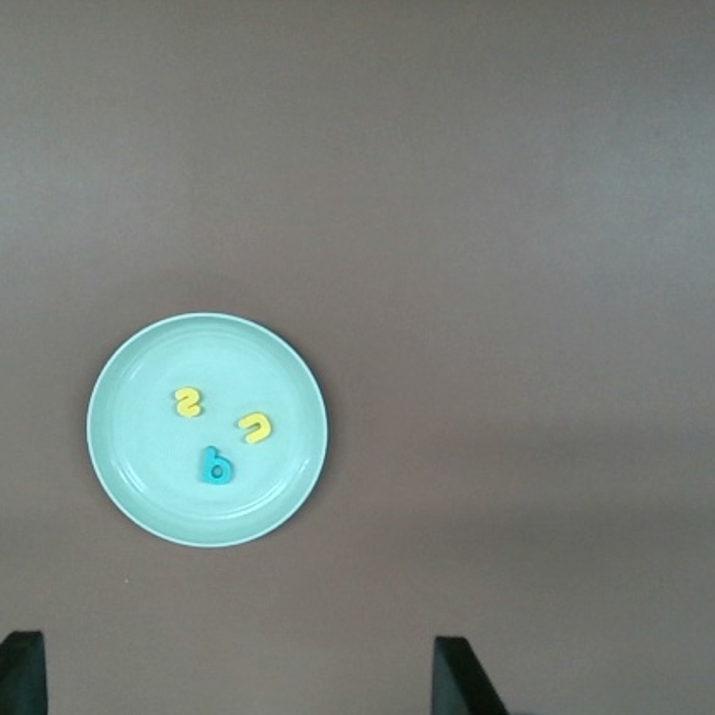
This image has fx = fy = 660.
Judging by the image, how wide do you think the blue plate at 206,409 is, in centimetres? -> around 19.9 centimetres
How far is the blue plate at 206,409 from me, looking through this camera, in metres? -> around 0.559 metres
